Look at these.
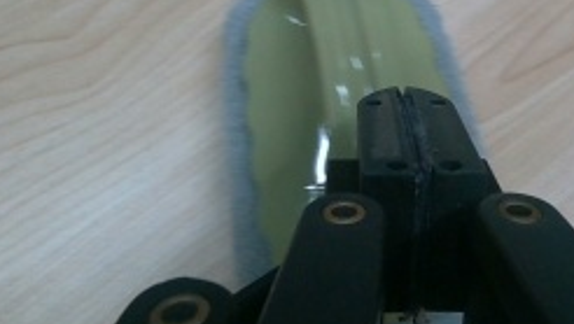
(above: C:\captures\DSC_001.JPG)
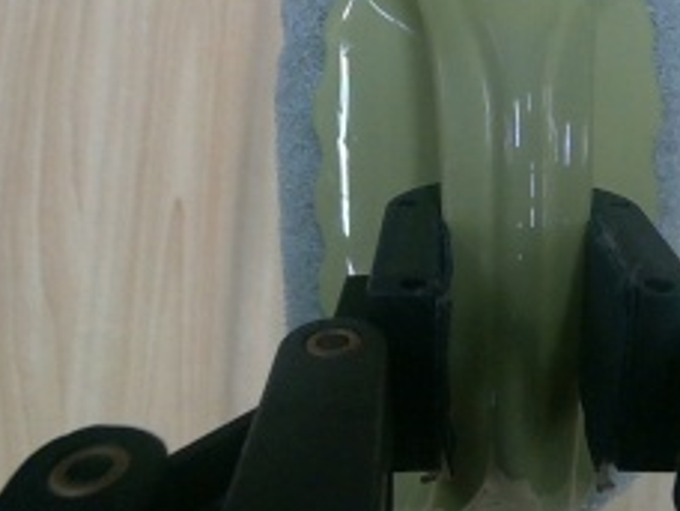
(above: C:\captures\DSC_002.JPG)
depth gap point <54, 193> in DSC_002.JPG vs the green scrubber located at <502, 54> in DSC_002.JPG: 0.196 metres
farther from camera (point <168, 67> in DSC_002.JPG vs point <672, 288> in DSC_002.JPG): Point <168, 67> in DSC_002.JPG
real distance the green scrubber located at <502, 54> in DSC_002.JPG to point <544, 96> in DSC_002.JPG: 0.008 metres
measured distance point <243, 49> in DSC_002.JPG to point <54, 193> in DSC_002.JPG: 0.102 metres
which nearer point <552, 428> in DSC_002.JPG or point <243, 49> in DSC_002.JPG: Point <552, 428> in DSC_002.JPG
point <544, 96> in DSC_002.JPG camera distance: 0.088 metres
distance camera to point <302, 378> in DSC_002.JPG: 0.069 metres
